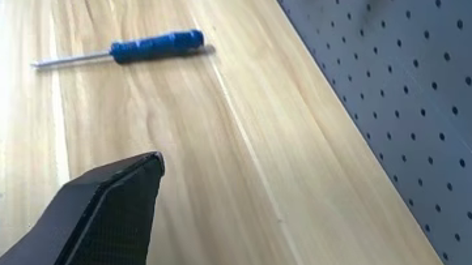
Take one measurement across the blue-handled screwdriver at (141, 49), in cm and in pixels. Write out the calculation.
Real size ≈ 15.2 cm
Endpoints: (35, 67), (202, 39)
Size in the image = √((202 − 35)² + (67 − 39)²) = 169 px
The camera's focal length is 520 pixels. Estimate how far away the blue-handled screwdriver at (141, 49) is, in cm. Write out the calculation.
Distance = focal length × real size ÷ size in the image = 520 × 15.2 ÷ 169 = 46.8 cm
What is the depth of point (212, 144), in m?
0.407
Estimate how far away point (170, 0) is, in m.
0.558
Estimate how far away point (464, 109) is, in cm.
32.0
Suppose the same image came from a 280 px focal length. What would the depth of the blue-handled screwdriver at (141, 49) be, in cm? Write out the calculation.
Distance = focal length × real size ÷ size in the image = 280 × 15.2 ÷ 169 = 25.2 cm
